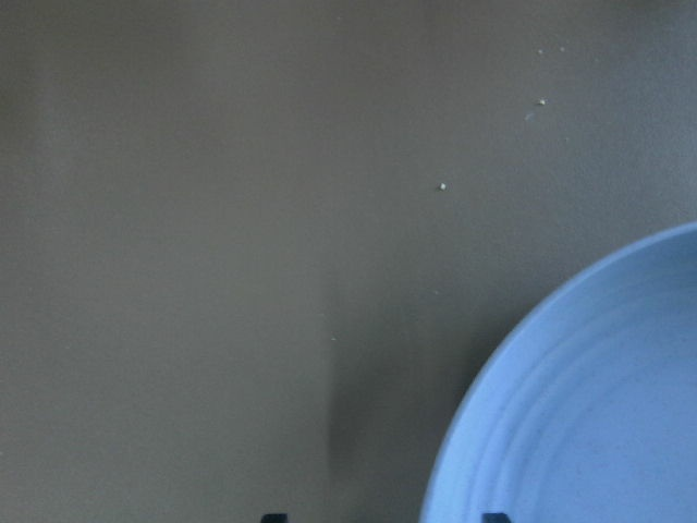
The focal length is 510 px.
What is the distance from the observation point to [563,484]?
0.564ft

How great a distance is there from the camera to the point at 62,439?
176 millimetres

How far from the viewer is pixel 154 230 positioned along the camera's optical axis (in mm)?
182

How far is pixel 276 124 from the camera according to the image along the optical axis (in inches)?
7.30

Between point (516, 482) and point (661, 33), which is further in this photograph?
point (661, 33)

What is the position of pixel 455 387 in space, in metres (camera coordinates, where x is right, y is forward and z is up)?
(0.038, 0.180, -0.044)

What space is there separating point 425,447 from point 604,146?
5.04 inches

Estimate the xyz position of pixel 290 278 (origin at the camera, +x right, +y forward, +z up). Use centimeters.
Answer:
(-2.1, 18.1, -0.5)

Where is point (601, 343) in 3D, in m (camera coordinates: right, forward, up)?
(0.085, 0.171, -0.027)

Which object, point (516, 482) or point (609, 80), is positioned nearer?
point (516, 482)

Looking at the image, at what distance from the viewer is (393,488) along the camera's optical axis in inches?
6.97

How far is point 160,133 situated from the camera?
0.184 m

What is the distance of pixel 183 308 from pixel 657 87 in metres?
0.193

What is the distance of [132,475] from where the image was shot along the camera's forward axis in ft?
0.575

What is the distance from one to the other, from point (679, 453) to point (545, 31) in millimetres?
159

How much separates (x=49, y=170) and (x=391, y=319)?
0.134m

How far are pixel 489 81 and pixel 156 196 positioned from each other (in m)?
0.129

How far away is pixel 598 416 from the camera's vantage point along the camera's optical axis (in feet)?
0.569

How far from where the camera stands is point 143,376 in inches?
7.01

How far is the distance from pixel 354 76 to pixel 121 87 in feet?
0.280
